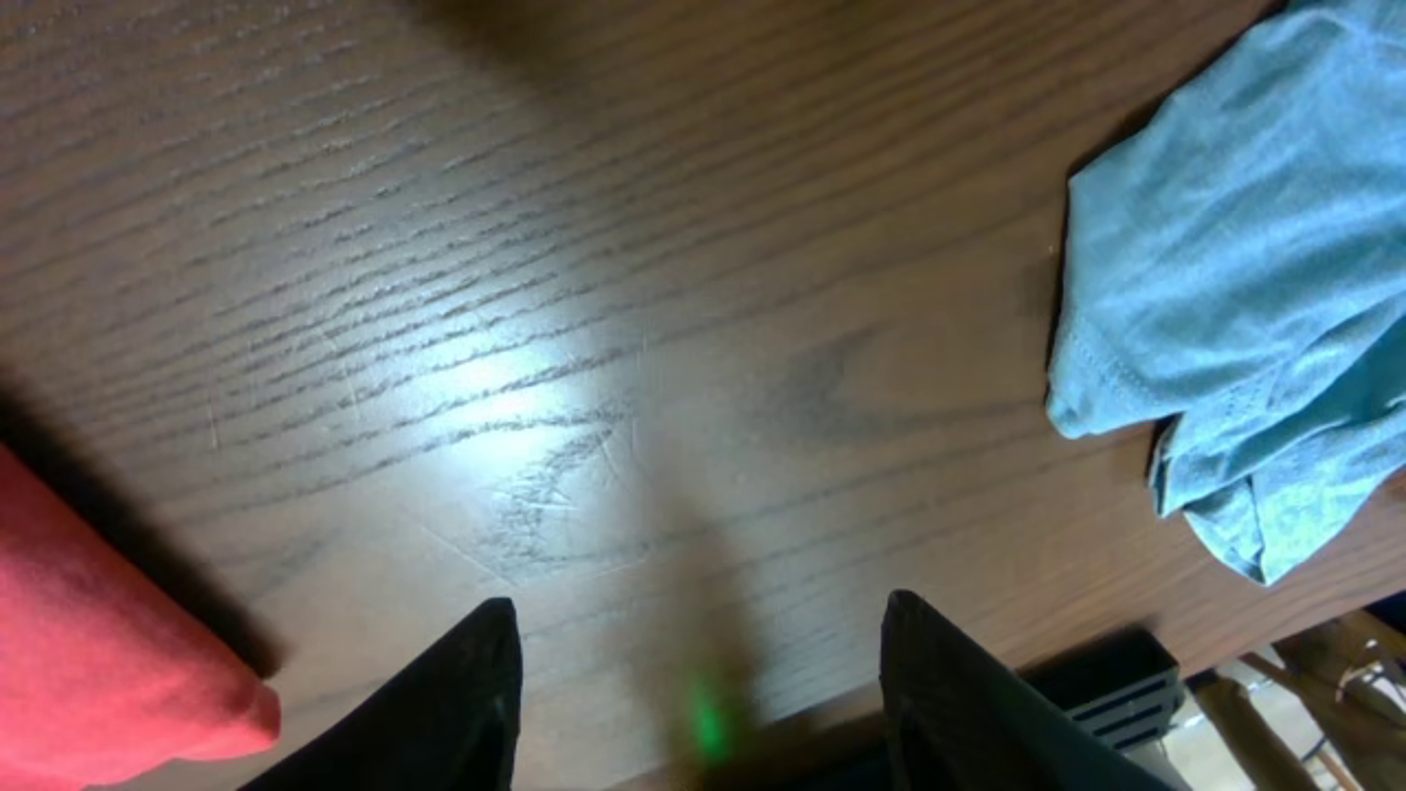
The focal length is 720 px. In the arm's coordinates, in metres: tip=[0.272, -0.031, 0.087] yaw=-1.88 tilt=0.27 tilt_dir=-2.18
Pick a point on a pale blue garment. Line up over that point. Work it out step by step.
Pale blue garment: pixel (1233, 332)
Spot straight below the gripper: (596, 341)
Error right in the picture ≈ 0.187 m
Error up in the picture ≈ -0.010 m
Picture right, in the arm's axes = (cos(yaw), sin(yaw)) = (cos(-1.88), sin(-1.88)) = (-0.304, -0.953)
Picture up, in the arm's axes = (-sin(yaw), cos(yaw)) = (0.953, -0.304)
Move = error right × picture right + error up × picture up = 0.187 × (-0.304, -0.953) + (-0.010) × (0.953, -0.304) = (-0.066, -0.175) m
New position = tip + move = (0.272, -0.031) + (-0.066, -0.175) = (0.206, -0.206) m
Length of the move = √((-0.066)² + (-0.175)²) = 0.187 m
Lined up to begin with (within 0.02 m)? 0.187 ≥ 0.02, so no
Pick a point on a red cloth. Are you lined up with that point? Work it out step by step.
Red cloth: pixel (128, 693)
Spot straight below the gripper: (596, 341)
Error right in the picture ≈ -0.122 m
Error up in the picture ≈ -0.072 m
Picture right, in the arm's axes = (cos(yaw), sin(yaw)) = (cos(-1.88), sin(-1.88)) = (-0.304, -0.953)
Picture up, in the arm's axes = (-sin(yaw), cos(yaw)) = (0.953, -0.304)
Move = error right × picture right + error up × picture up = -0.122 × (-0.304, -0.953) + (-0.072) × (0.953, -0.304) = (-0.032, 0.138) m
New position = tip + move = (0.272, -0.031) + (-0.032, 0.138) = (0.240, 0.107) m
Length of the move = √((-0.032)² + 0.138²) = 0.142 m
Lined up (within 0.02 m)? 0.142 ≥ 0.02, so no
